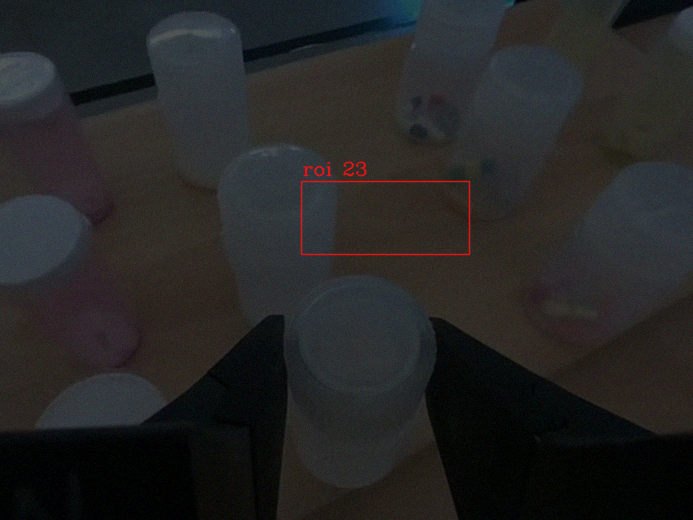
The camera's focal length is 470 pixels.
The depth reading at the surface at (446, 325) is 10.2cm.
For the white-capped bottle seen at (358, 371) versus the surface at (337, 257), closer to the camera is the white-capped bottle seen at (358, 371).
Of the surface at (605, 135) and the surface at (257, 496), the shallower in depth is the surface at (257, 496).
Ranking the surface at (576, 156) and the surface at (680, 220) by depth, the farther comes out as the surface at (576, 156).
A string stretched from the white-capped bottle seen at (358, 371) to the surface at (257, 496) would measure 3.2cm.
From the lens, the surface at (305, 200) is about 12.3cm away.
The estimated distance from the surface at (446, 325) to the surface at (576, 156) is 16.7cm.
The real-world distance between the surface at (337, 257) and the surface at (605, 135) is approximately 15.0cm.
